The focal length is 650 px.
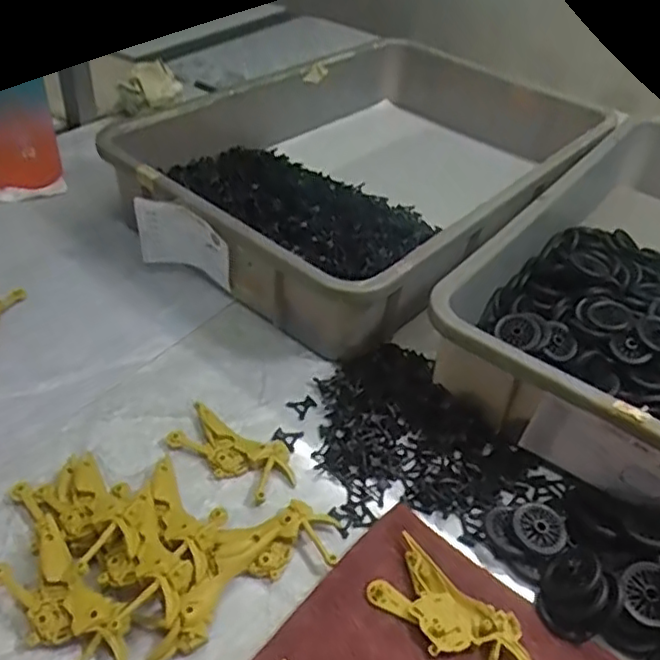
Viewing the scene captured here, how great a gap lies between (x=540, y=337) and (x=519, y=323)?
21 mm

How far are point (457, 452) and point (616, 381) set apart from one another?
0.548 ft

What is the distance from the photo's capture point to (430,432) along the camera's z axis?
20.22 inches

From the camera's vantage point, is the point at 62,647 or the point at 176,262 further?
the point at 176,262

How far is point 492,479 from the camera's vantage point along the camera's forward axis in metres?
0.488

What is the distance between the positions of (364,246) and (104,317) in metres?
0.260

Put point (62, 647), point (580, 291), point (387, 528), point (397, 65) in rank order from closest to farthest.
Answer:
point (62, 647)
point (387, 528)
point (580, 291)
point (397, 65)

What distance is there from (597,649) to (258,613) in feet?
0.692

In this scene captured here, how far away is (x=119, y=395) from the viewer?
53.8 cm

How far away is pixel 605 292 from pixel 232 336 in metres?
0.356

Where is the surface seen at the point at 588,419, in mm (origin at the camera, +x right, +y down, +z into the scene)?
(179, 62, 452)

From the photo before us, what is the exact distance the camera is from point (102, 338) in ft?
1.893

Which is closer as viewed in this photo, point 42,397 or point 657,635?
point 657,635

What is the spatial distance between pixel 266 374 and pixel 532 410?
22.2 centimetres

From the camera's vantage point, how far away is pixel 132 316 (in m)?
0.603

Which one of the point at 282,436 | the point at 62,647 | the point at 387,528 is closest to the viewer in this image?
the point at 62,647

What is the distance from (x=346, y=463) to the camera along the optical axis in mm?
492

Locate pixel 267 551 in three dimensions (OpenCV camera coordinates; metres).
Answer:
(-0.041, 0.145, 0.429)

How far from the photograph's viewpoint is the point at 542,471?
0.504 m

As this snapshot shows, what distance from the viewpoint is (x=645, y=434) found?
0.424 metres

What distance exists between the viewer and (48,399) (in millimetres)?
535

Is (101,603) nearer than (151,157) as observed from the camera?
Yes

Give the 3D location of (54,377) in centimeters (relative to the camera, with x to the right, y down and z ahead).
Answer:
(-23.0, 4.0, 54.5)
